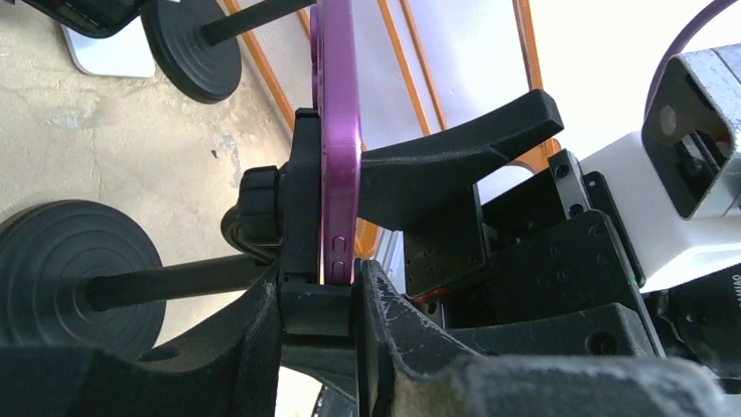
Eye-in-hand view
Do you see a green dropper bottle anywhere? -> No.
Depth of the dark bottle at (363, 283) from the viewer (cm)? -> I can't spot any dark bottle.
